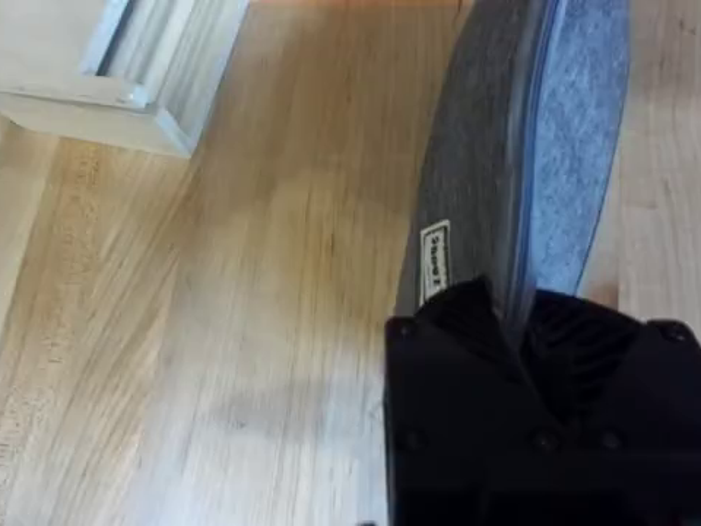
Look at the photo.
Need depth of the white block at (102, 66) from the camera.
About 0.273 metres.
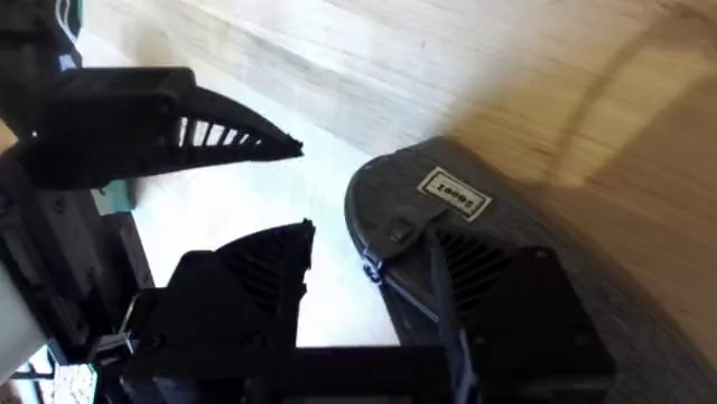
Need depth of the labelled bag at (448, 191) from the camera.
About 0.234 metres.
